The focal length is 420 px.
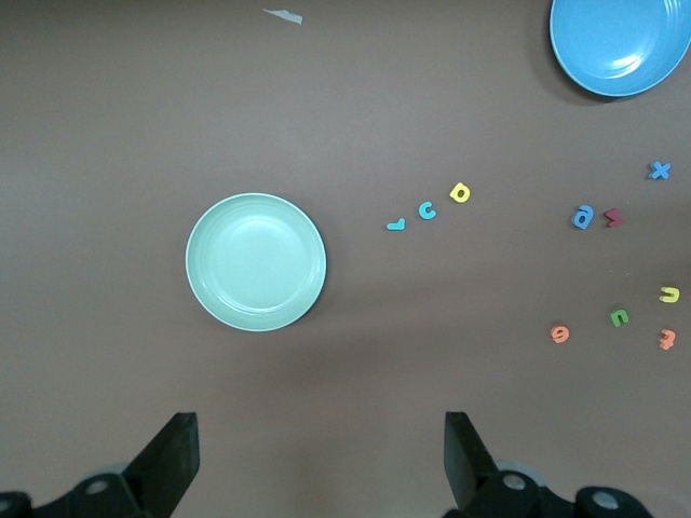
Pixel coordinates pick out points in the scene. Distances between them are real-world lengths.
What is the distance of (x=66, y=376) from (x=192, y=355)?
0.643 ft

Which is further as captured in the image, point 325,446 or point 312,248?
point 325,446

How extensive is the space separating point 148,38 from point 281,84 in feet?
0.625

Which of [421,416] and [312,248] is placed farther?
[421,416]

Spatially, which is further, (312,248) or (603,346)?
(603,346)

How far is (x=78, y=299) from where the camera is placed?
61.5 centimetres

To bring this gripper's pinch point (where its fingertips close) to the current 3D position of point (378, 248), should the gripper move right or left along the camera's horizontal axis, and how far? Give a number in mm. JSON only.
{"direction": "right", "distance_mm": 54}

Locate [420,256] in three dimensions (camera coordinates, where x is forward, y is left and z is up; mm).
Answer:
(618, -106, 11)

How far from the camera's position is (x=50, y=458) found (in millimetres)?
649

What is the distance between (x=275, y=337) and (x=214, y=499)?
11.38 inches

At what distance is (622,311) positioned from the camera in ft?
2.076

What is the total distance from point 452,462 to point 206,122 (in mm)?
569

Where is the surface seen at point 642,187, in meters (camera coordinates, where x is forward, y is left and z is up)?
(0.612, -0.434, 0.113)

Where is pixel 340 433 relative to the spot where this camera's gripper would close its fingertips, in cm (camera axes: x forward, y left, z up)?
(48.9, 0.3, -20.3)

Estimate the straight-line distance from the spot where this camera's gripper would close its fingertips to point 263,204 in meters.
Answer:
0.459

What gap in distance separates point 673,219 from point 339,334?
52.7 cm

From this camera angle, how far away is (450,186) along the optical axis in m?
0.605

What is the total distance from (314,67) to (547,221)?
403mm

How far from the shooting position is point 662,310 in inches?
25.11

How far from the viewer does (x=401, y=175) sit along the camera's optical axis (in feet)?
1.974

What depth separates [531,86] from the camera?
589 mm

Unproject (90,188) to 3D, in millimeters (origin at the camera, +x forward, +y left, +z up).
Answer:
(594, 370, 108)

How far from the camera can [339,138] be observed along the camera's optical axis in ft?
1.944

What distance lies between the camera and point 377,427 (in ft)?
2.145

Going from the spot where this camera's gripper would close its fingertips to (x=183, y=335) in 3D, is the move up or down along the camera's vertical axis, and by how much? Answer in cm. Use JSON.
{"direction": "down", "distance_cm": 4.5}
